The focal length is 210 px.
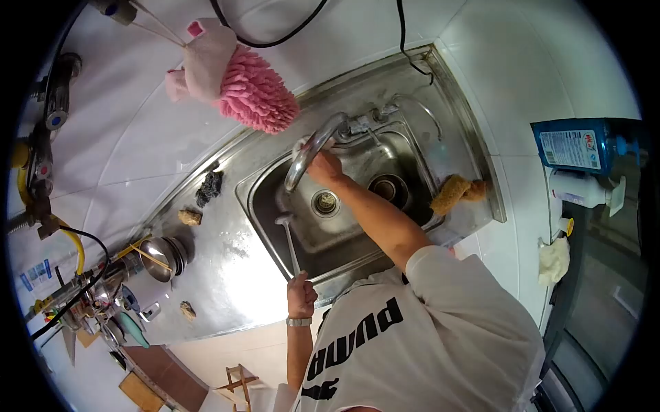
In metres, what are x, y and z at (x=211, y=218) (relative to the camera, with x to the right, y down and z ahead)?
(-0.403, 0.016, 0.627)

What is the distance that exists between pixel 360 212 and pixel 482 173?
1.515 ft

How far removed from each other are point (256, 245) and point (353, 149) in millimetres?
473

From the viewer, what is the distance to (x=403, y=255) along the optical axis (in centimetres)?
34.3

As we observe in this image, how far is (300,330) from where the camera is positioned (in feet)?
1.442

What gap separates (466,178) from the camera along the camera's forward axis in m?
0.549

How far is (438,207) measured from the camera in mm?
559

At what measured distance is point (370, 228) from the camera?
40.8 centimetres

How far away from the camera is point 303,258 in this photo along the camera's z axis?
0.840 m

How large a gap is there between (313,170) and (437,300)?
1.292 ft

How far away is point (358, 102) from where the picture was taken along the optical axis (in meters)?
0.525

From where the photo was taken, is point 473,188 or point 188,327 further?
point 188,327

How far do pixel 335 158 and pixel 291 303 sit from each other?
375mm

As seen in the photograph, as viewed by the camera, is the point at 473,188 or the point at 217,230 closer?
the point at 473,188

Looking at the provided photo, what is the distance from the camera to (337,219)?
817 millimetres

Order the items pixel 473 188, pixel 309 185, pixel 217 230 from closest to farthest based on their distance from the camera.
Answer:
pixel 473 188, pixel 217 230, pixel 309 185

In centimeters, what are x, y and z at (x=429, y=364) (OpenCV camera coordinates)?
(10.0, 15.4, 15.8)

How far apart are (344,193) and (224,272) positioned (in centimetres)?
52.6

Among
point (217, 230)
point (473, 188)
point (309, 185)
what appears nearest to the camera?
point (473, 188)

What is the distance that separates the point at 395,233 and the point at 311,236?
51.2 cm

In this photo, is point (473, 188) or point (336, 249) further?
point (336, 249)

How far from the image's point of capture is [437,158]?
54.4cm

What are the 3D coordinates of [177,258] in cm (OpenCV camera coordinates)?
(-55.0, 15.8, 59.5)
